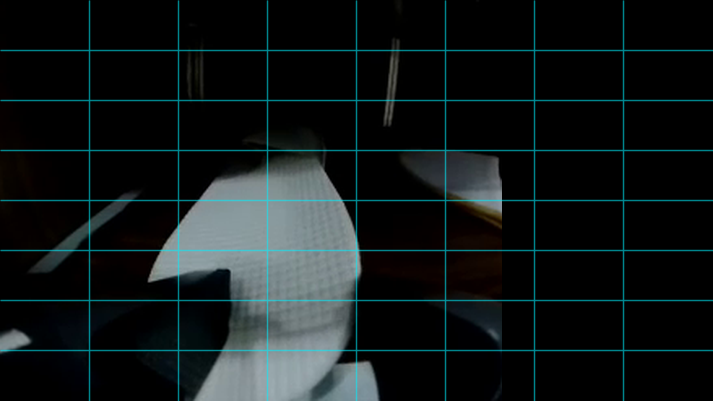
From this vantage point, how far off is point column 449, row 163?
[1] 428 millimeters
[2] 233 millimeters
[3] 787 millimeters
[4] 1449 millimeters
2
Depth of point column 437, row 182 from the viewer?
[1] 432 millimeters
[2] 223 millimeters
2
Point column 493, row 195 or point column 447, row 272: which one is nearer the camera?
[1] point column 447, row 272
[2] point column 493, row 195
1
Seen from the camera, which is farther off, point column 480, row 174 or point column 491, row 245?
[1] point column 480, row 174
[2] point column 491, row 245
1
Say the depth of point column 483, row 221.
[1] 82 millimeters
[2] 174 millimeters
2
